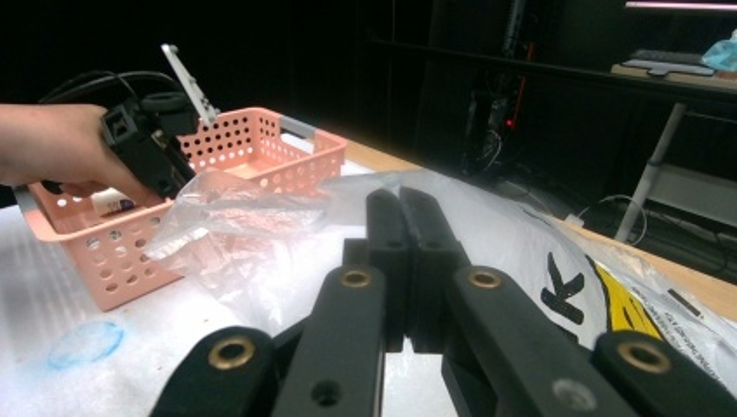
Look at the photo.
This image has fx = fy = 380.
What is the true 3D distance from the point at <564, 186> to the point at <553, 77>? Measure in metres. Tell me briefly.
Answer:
It's about 0.99 m.
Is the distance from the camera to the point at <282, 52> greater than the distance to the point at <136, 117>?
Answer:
Yes
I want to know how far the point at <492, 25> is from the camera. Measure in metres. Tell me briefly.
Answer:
About 1.75 m.
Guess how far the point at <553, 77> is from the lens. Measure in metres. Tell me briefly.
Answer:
I'd say 0.95 m.
